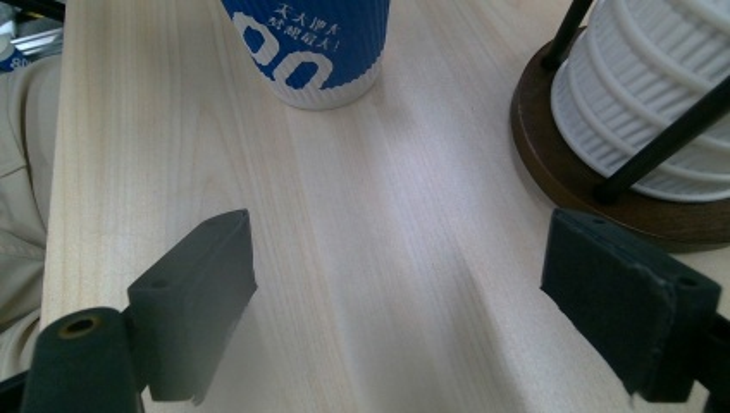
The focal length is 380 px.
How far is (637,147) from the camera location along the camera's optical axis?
11.9cm

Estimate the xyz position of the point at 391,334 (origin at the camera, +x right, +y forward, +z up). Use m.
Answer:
(0.010, 0.131, -0.045)

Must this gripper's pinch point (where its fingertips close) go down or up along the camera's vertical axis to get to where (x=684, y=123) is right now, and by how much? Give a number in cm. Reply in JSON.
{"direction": "up", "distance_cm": 2.7}

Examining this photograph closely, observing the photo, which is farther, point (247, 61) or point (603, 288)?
point (247, 61)

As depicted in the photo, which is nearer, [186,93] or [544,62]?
[544,62]

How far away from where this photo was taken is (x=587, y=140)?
5.25 inches

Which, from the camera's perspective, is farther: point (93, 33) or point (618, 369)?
point (93, 33)

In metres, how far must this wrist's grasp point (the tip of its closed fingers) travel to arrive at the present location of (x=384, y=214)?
0.037

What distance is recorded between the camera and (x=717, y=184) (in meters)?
0.120

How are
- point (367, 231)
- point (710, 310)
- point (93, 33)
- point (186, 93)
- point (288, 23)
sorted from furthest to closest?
1. point (93, 33)
2. point (186, 93)
3. point (367, 231)
4. point (288, 23)
5. point (710, 310)

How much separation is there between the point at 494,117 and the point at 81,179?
0.604 feet

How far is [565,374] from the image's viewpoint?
0.123 meters

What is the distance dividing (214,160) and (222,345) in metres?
0.103

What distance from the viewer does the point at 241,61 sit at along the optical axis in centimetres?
18.8

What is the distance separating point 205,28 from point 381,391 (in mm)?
196

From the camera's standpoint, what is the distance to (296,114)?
17.2 centimetres

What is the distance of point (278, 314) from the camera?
0.136 metres

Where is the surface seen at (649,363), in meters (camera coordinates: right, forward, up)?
(0.051, 0.066, -0.028)

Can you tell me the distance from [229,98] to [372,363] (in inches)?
5.28

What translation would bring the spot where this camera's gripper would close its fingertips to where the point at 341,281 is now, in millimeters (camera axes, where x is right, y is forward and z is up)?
(-17, 27, -22)

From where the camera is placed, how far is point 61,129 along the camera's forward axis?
0.576 feet

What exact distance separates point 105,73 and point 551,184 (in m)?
0.217

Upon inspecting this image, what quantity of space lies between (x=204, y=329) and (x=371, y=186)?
9.5 cm

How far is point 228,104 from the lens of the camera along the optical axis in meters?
0.176

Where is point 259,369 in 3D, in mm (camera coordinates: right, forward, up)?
(-36, 128, -56)

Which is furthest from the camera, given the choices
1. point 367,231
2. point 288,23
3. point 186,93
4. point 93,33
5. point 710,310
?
point 93,33

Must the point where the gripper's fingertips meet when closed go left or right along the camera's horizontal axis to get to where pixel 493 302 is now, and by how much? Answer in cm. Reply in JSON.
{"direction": "right", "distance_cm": 3.7}
